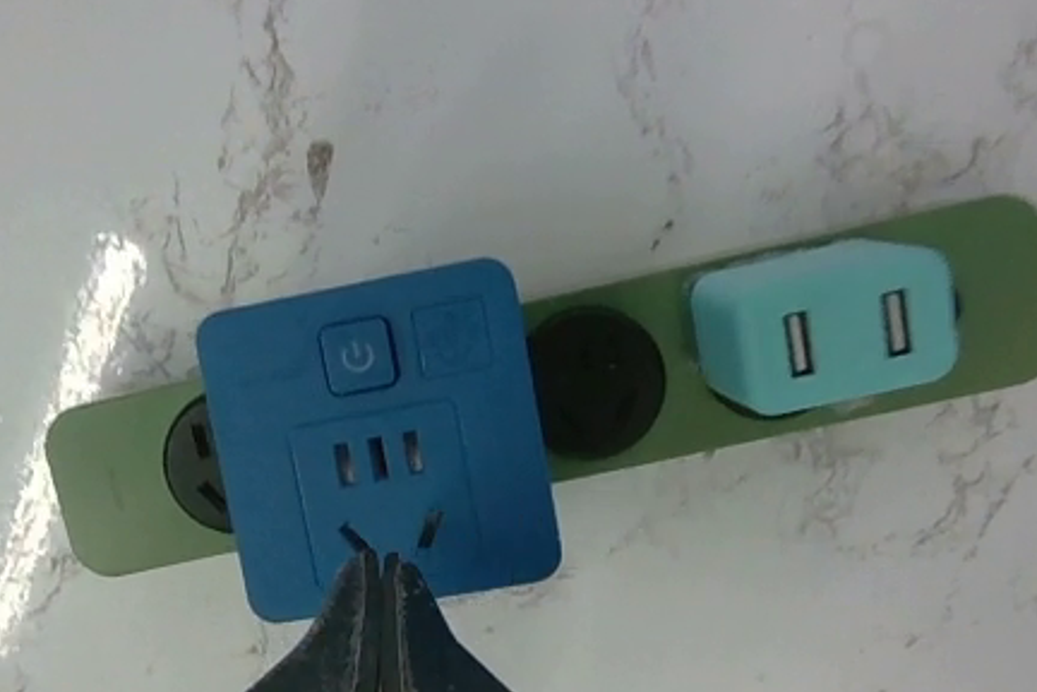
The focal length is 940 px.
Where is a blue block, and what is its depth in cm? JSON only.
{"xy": [375, 404], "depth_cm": 16.8}
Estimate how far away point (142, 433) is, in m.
0.24
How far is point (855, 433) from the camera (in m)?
0.26
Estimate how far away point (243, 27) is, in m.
0.25
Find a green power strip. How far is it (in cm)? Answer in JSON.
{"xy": [123, 517], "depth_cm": 24.1}
